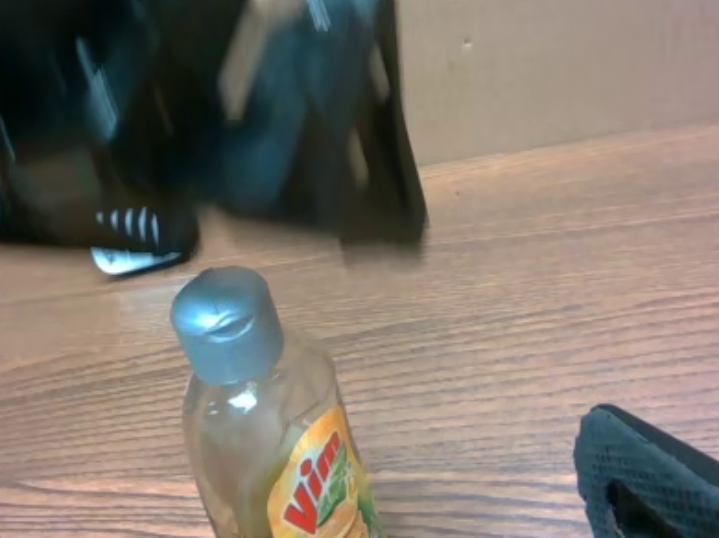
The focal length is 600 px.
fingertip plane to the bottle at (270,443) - 3 in
